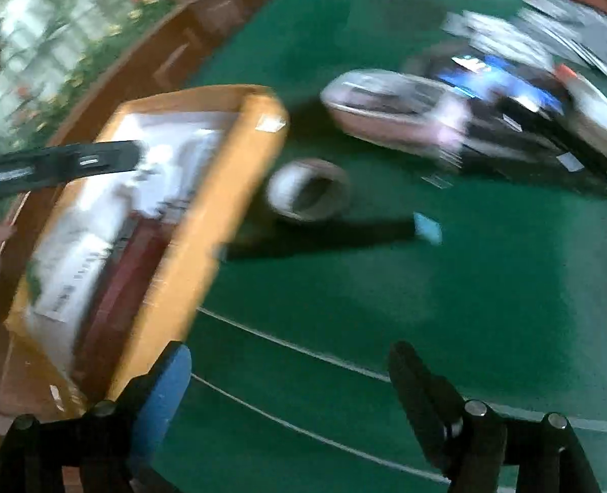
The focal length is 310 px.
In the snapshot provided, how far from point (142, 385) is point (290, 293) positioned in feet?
0.41

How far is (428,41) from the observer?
0.918 ft

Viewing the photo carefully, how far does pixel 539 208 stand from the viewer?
164 millimetres

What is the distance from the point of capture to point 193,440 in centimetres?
16.8

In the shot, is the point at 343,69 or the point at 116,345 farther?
the point at 343,69

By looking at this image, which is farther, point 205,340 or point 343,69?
point 343,69

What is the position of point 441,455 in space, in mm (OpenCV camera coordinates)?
(37, 55, 63)

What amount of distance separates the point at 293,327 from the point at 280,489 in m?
0.10

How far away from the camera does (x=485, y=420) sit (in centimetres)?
6.3

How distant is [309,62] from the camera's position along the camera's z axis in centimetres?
32.1

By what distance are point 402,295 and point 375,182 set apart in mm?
84

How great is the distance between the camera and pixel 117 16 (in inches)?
31.15

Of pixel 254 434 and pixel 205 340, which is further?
pixel 205 340

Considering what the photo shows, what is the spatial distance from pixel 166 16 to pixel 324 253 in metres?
1.31

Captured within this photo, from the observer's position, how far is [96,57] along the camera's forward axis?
0.77 meters

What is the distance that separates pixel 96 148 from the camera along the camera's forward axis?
0.435 ft

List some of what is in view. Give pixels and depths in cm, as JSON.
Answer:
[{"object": "green table", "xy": [496, 323], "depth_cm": 14.6}, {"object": "tray", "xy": [212, 201], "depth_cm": 19.9}, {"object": "tape", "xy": [308, 191], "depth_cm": 22.8}]

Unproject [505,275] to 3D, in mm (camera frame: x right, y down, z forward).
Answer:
(119, 16, 156)
